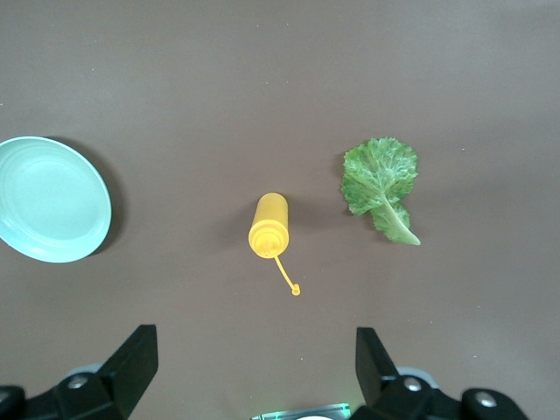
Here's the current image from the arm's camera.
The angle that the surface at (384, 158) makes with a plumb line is 69°.
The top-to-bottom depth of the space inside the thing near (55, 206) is 18mm.
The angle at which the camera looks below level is 71°.
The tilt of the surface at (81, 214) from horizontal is 2°.
